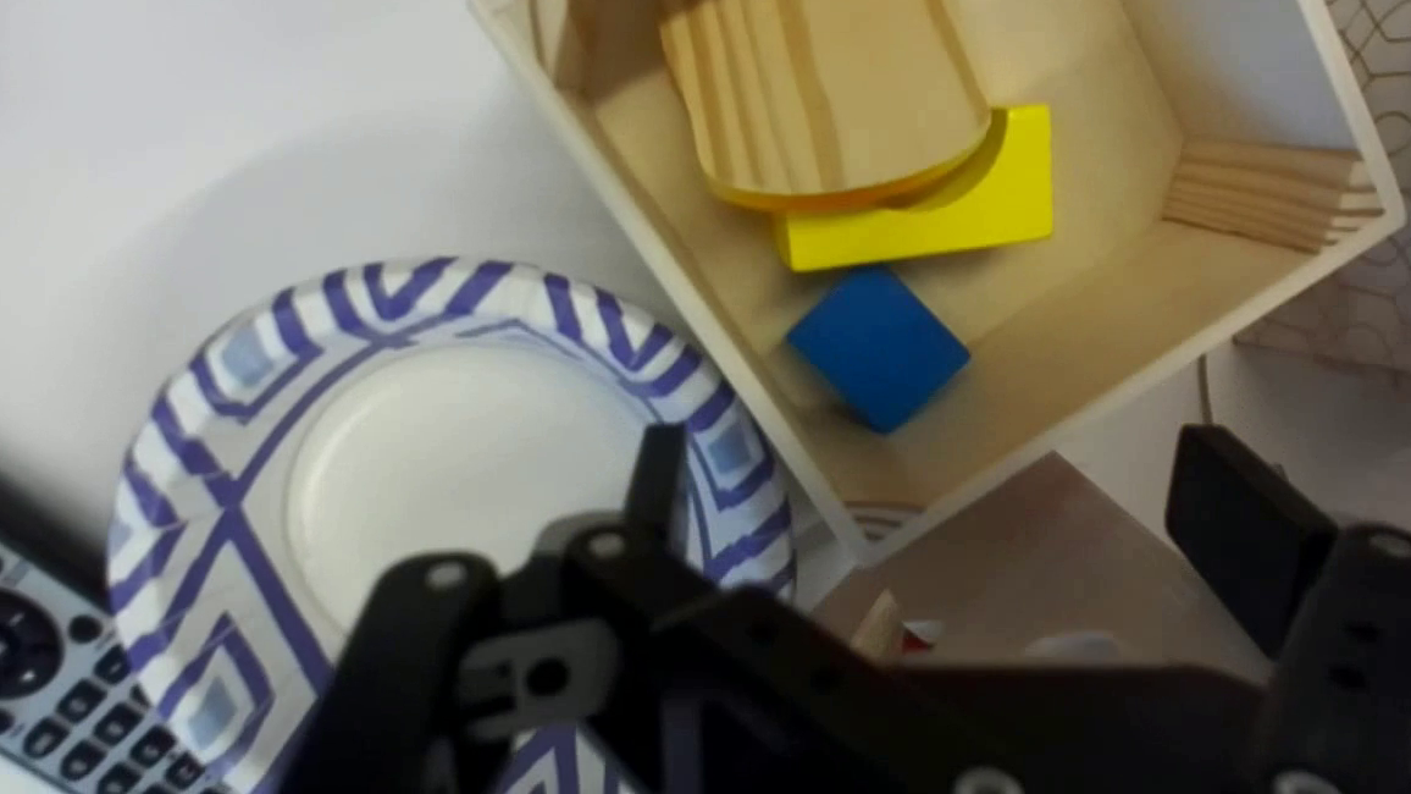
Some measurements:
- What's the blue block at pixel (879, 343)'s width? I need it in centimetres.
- About 3.5 centimetres.
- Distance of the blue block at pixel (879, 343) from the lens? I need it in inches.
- About 8.1 inches.
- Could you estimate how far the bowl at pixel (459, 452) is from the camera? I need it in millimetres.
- About 221 millimetres.
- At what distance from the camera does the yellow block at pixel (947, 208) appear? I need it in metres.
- About 0.197 metres.
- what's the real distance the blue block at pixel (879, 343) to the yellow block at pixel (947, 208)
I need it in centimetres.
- About 3.4 centimetres.
